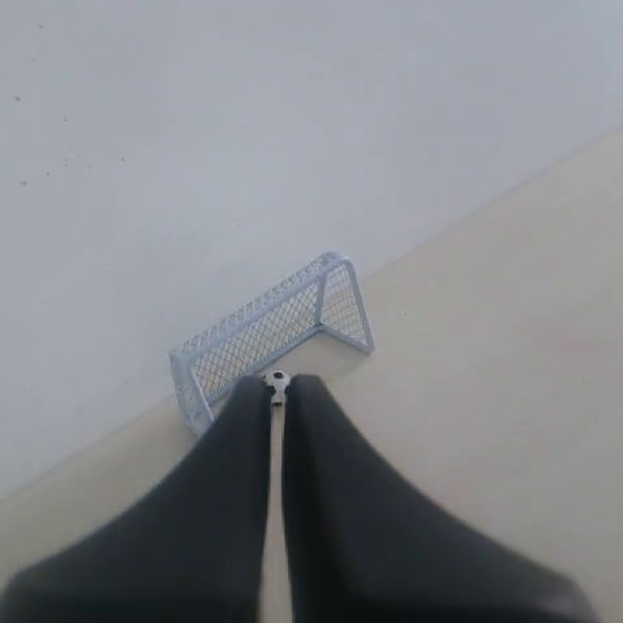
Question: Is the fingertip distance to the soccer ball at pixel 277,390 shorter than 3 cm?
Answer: Yes.

